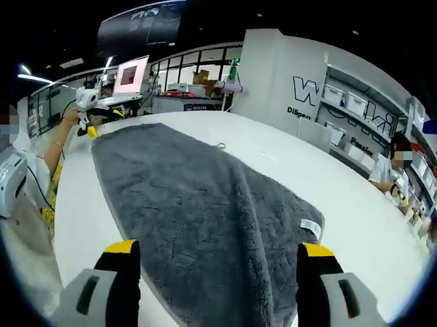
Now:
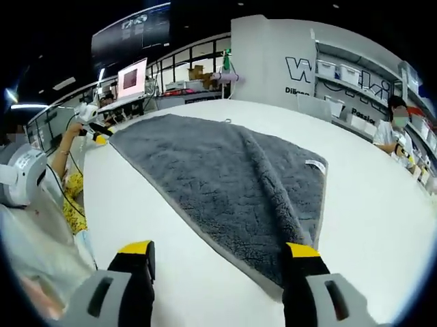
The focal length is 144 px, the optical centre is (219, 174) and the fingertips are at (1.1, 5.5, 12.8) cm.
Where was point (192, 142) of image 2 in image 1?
[174, 175]
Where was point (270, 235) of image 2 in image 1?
[240, 322]
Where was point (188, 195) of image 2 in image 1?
[154, 257]
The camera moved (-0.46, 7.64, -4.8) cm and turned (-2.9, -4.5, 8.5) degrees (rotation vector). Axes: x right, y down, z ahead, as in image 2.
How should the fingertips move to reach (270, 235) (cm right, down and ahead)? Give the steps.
In image 1: (240, 322)
Lens distortion: too large to triangulate
Estimated depth ≈ 13.8 cm
Right of the camera ≈ 5.5 cm
Down from the camera ≈ 6.7 cm
Offset = (right, down, depth) − fingertips = (5.5, 6.7, 13.8) − (1.1, 5.5, 12.8) = (4.4, 1.2, 1.0) cm
Would the fingertips close on that exact spot? maybe
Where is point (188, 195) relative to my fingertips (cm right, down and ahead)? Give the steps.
In image 1: (154, 257)
Lens distortion: too large to triangulate
Estimated depth ≈ 19.6 cm
Right of the camera = (x − centre x) × depth / focal length = (188 − 219) × 19.6 / 144 = -4.2 cm
Down from the camera = (y − centre y) × depth / focal length = (195 − 174) × 19.6 / 144 = 2.9 cm
Offset = (right, down, depth) − fingertips = (-4.2, 2.9, 19.6) − (1.1, 5.5, 12.8) = (-5.3, -2.6, 6.8) cm
Would the fingertips close on that exact spot? no
